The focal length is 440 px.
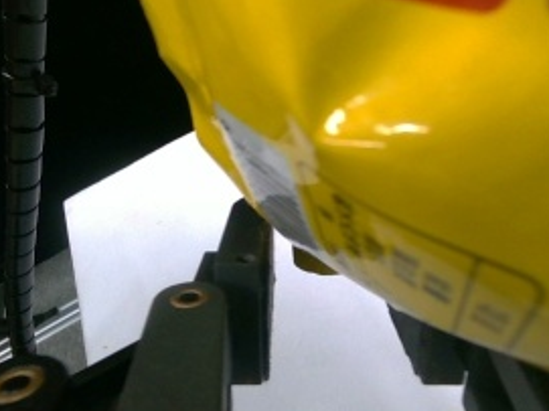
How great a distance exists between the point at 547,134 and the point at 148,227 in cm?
30.7

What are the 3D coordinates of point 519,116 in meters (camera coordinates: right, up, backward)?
(0.027, 0.010, -0.047)

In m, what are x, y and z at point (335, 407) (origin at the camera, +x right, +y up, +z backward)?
(0.028, -0.093, -0.199)

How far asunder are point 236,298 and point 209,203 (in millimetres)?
248

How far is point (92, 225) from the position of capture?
0.351m

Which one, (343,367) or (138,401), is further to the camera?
(343,367)

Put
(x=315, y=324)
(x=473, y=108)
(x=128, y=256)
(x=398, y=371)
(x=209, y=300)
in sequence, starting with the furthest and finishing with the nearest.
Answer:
(x=128, y=256), (x=315, y=324), (x=398, y=371), (x=209, y=300), (x=473, y=108)

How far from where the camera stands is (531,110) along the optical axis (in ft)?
0.152

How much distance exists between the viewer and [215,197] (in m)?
0.327

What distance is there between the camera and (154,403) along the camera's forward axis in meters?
0.054

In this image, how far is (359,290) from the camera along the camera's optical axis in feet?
0.778

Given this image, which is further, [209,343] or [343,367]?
[343,367]

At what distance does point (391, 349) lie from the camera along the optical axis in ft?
0.686

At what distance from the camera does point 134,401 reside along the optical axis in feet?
0.179

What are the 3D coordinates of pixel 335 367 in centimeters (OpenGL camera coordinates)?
(3.0, -7.9, -21.2)

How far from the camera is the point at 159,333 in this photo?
6.6 centimetres

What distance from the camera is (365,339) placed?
21.7 cm

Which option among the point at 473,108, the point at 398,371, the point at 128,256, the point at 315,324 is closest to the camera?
the point at 473,108

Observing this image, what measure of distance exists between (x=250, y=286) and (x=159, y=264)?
0.232 meters

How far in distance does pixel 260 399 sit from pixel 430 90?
20.2cm

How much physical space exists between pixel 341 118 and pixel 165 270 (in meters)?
0.261

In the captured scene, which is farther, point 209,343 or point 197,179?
point 197,179

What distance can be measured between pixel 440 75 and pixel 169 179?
329 mm
